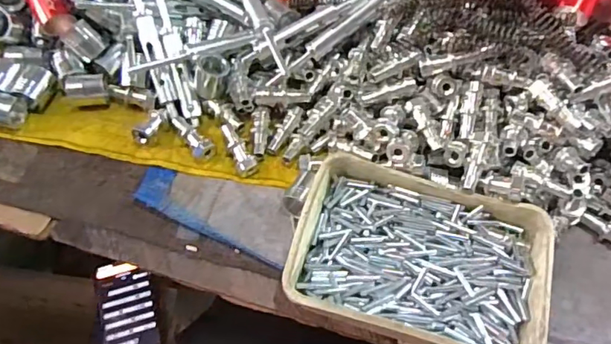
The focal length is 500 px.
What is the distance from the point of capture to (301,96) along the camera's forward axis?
47.7cm

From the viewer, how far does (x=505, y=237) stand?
0.41 metres

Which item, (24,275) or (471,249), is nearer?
(471,249)

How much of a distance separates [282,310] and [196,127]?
191 millimetres

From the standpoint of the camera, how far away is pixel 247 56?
49.9cm

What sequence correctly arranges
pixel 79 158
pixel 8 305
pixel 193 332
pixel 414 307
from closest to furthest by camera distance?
pixel 414 307, pixel 79 158, pixel 193 332, pixel 8 305

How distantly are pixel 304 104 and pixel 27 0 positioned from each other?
10.53 inches

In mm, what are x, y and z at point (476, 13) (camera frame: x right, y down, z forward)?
(157, -145, 448)

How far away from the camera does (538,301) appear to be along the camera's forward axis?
370 mm

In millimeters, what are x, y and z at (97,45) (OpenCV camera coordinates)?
(-198, -121, 492)

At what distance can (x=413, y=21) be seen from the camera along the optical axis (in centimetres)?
45.9

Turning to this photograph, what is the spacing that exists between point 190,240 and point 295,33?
0.717ft

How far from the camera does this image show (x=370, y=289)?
0.38 meters

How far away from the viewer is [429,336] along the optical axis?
1.165 ft

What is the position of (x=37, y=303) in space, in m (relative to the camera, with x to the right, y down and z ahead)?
(-0.482, 0.238, 0.926)

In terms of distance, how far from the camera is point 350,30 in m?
0.48

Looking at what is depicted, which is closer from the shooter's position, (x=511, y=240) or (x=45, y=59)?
(x=511, y=240)

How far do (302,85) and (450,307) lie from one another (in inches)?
9.99

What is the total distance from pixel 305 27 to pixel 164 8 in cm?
13.5

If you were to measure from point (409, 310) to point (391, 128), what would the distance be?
0.15 m

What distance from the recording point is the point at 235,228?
1.415 feet

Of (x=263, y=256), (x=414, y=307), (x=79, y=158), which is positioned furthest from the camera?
(x=79, y=158)

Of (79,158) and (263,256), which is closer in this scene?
(263,256)
